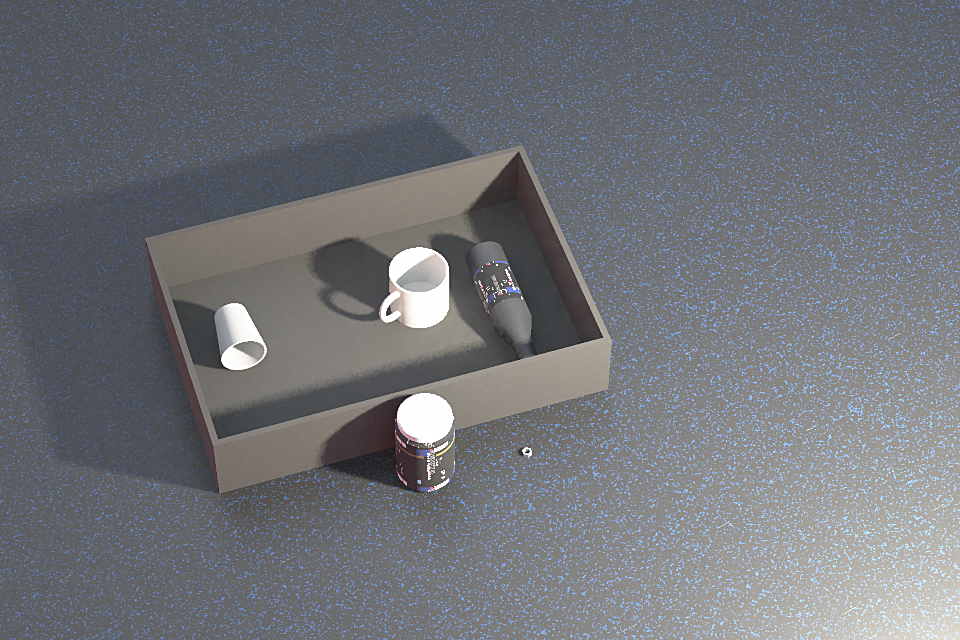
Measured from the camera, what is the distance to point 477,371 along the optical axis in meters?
3.725

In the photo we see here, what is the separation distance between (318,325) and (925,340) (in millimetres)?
923

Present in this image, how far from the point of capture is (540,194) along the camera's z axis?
393.0cm

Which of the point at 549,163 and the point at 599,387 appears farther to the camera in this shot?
the point at 549,163

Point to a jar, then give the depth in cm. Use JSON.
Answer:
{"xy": [425, 442], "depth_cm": 364.1}

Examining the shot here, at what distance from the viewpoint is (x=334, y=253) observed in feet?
13.145

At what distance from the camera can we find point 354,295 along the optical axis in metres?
3.957

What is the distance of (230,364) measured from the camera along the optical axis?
386.0 centimetres

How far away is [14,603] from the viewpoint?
3.622 metres

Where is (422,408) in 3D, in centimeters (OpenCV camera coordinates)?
(-8.2, 12.6, 366.3)

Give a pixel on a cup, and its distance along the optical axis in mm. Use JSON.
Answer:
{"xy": [238, 338], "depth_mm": 3819}

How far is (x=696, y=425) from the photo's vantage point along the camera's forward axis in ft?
12.521

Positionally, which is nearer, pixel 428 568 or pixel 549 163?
pixel 428 568

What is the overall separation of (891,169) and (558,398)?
0.712 meters

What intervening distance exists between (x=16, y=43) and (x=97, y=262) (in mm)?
497

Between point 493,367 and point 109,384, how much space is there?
1.928 feet

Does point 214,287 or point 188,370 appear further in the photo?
point 214,287

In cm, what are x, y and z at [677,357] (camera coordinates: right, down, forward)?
(29.8, 5.7, 389.3)

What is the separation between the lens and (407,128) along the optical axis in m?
4.170
